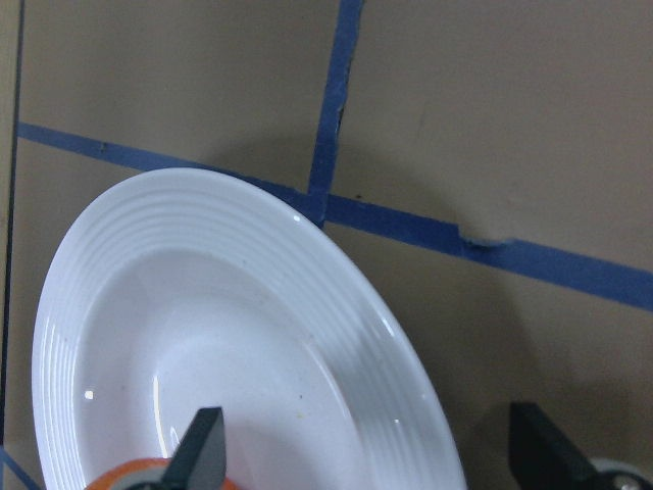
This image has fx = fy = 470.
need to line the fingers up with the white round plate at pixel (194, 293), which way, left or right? left
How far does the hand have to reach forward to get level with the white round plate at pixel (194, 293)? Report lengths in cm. 3.4
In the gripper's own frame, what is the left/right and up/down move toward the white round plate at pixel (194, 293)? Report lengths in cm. left: 6.6 / up: 3.6
